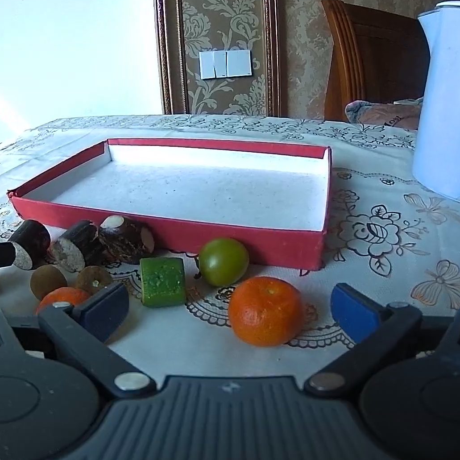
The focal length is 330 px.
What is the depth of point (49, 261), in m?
0.260
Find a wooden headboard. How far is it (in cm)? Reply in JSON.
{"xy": [379, 58], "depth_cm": 115.4}
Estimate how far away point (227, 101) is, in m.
1.076
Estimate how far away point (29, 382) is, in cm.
4.9
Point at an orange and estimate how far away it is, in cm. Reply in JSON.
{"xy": [265, 313], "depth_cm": 16.9}
